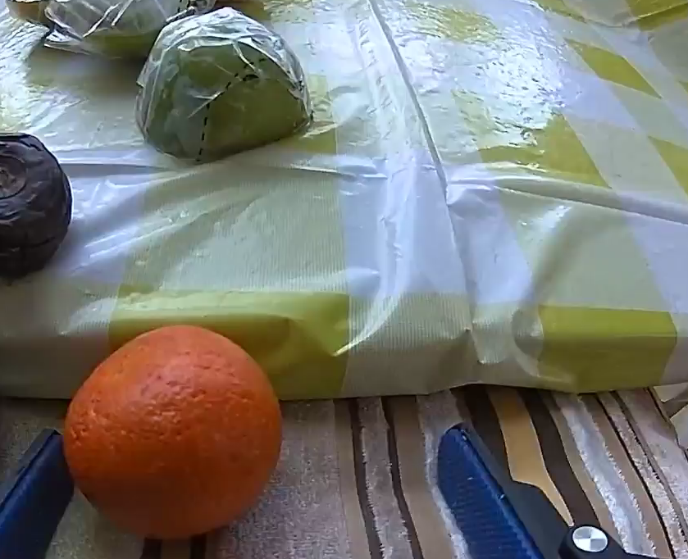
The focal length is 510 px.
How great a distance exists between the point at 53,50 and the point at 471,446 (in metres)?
0.234

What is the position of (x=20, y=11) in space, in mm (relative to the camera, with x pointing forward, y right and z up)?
(179, -148, 133)

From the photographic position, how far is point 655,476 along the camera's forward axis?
0.396 ft

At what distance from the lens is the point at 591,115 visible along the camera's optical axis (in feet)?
0.715

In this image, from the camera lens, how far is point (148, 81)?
0.143 m

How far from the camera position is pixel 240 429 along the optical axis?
0.085 meters

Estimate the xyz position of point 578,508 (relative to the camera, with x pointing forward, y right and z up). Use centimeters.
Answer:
(10.7, 6.1, -5.5)

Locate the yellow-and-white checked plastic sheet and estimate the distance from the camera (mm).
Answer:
(501, 154), 177 mm

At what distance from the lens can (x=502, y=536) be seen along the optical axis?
0.081 meters

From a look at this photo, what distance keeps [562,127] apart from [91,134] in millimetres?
191

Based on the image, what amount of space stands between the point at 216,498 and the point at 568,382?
4.08 inches

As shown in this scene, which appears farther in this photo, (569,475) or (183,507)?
(569,475)

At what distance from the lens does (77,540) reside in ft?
0.263

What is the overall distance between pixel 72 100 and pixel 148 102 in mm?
47

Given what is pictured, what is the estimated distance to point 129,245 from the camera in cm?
12.3

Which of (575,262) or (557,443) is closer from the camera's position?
(557,443)

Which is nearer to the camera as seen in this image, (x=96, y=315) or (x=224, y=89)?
(x=96, y=315)

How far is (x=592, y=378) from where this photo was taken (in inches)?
5.41
